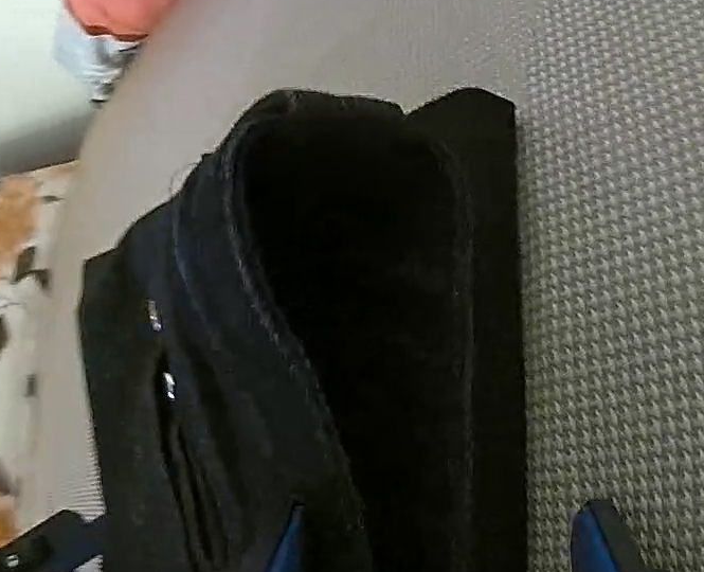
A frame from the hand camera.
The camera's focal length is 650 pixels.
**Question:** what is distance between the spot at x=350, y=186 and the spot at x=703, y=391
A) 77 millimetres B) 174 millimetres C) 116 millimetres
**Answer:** A

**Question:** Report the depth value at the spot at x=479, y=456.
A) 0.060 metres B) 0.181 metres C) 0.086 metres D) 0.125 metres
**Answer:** D

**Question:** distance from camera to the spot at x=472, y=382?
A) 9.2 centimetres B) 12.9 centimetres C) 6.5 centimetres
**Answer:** B

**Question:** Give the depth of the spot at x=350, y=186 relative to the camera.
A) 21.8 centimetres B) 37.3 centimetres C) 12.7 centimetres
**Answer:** C

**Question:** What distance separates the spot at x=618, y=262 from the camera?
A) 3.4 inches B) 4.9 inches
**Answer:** B

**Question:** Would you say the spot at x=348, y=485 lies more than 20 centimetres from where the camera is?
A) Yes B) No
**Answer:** B

